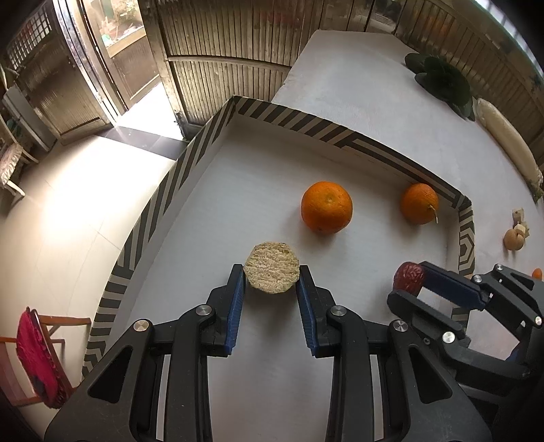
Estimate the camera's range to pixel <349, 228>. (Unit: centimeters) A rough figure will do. roughly 14 centimetres
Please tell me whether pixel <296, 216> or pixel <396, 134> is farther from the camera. pixel <396, 134>
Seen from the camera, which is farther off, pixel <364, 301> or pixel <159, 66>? pixel <159, 66>
